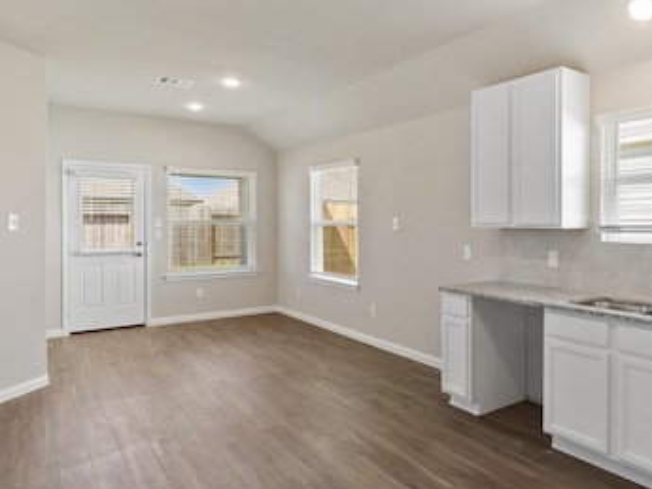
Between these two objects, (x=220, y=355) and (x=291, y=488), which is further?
(x=220, y=355)

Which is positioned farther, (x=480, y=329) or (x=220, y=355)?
(x=220, y=355)

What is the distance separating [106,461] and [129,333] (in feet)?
11.9

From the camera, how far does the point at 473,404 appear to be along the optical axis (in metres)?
3.68

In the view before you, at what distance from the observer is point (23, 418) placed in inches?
164

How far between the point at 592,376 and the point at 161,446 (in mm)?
2561

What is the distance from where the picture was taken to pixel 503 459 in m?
2.98

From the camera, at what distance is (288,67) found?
183 inches

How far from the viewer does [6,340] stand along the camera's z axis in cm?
456

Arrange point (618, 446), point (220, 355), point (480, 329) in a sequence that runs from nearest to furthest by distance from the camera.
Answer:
point (618, 446) → point (480, 329) → point (220, 355)

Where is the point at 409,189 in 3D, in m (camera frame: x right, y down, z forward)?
(0.82, -0.53, 5.15)

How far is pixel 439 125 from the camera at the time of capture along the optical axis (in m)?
4.69

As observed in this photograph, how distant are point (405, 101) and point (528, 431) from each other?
2.94m

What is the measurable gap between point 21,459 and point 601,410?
3.26 m

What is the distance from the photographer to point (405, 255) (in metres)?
5.24

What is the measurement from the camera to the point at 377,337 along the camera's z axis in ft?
18.7

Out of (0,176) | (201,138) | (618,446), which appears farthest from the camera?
(201,138)

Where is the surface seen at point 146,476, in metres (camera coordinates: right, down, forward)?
(-0.92, 1.23, 3.15)

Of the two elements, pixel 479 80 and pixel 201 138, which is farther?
pixel 201 138

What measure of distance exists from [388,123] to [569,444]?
11.3 feet

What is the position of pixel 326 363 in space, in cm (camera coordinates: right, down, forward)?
(3, 110, 516)

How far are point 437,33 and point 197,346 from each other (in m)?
4.11

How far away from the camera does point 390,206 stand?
5.45 metres
